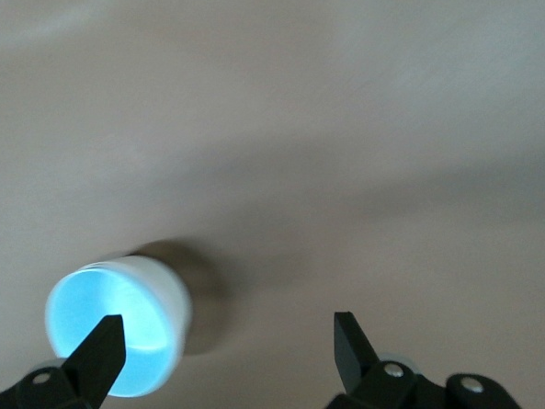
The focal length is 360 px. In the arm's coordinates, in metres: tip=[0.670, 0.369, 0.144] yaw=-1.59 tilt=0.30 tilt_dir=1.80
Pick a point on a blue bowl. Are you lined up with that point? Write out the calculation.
Blue bowl: at (143, 312)
Where the gripper would land: (289, 226)
Gap right in the picture ≈ -0.133 m
Gap up in the picture ≈ -0.088 m
Picture right, in the arm's axes = (cos(yaw), sin(yaw)) = (cos(-1.59), sin(-1.59)) = (-0.019, -1.000)
Picture up, in the arm's axes = (-sin(yaw), cos(yaw)) = (1.000, -0.019)
Move = gap right × picture right + gap up × picture up = -0.133 × (-0.019, -1.000) + (-0.088) × (1.000, -0.019) = (-0.085, 0.135) m
New position = tip + move = (0.670, 0.369) + (-0.085, 0.135) = (0.585, 0.504) m
Distance to move = √((-0.085)² + 0.135²) = 0.160 m
Lined up (within 0.02 m)? 0.160 ≥ 0.02, so no
